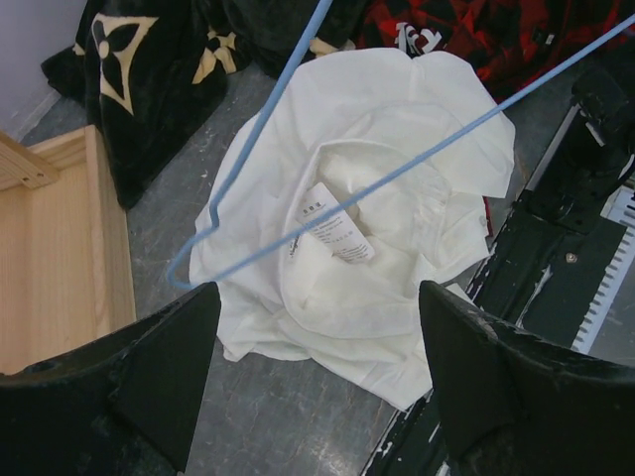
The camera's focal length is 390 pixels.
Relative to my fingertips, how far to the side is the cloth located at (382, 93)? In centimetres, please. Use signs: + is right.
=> +7.0
